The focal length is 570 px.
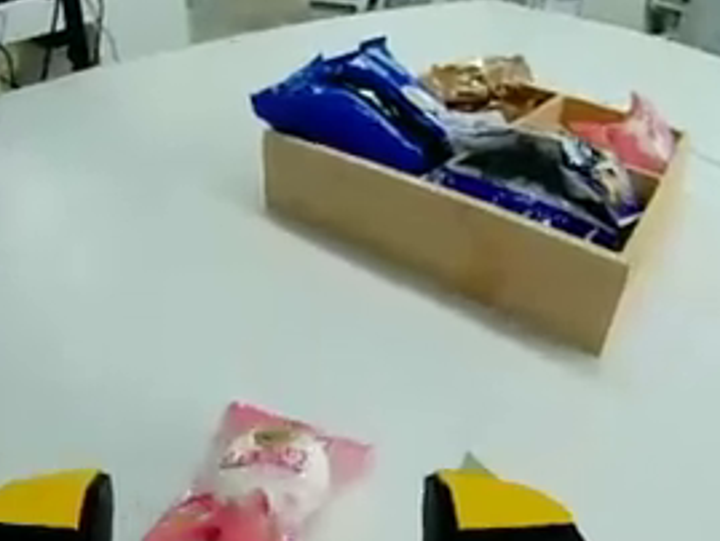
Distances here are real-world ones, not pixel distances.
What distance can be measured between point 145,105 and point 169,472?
1.329 feet

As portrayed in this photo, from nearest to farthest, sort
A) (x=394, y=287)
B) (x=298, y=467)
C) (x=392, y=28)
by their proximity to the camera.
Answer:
(x=298, y=467), (x=394, y=287), (x=392, y=28)

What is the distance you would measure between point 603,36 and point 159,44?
64.54 inches

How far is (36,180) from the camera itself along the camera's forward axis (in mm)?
351

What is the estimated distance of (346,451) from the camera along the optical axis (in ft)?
0.590

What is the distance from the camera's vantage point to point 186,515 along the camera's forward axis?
0.464 ft

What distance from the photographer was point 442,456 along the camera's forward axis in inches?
7.22

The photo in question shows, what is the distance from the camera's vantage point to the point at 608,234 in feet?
0.705

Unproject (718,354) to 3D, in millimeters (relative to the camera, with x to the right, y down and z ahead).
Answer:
(168, 42, 222)

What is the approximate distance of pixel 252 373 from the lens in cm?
21.4

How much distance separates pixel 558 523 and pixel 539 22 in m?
0.997

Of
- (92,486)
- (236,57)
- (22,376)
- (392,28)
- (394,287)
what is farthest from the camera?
(392,28)

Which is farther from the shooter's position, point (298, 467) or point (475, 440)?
point (475, 440)

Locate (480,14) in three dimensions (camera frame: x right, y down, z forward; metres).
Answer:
(0.235, -0.459, 0.945)

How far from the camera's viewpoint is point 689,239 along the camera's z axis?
30.4cm

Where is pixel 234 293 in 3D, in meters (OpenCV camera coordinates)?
(-0.058, 0.011, 0.256)

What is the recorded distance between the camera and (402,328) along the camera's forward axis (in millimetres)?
239

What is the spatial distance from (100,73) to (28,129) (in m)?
0.192

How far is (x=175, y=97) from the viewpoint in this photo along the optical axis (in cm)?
49.9

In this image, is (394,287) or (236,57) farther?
(236,57)

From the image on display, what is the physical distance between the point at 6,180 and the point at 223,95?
22.6cm

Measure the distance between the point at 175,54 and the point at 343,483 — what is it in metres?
0.641

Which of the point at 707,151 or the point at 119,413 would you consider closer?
the point at 119,413
